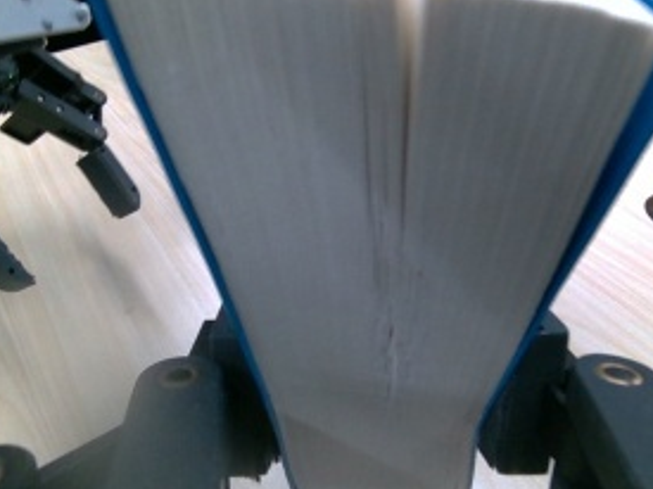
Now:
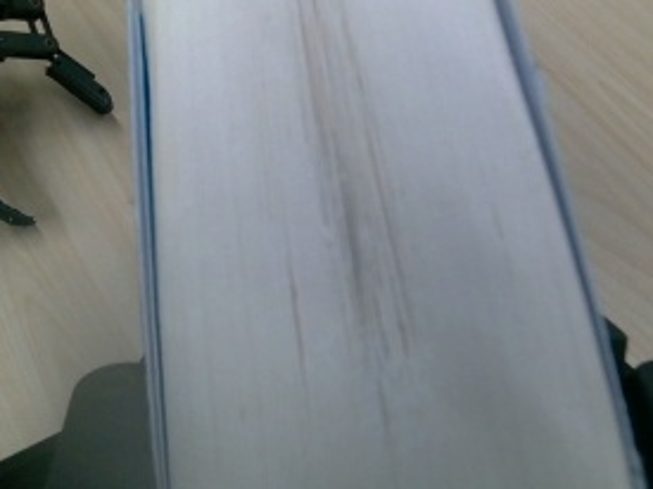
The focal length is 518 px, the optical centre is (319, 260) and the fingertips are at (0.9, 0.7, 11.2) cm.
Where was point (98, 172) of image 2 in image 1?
[99, 280]
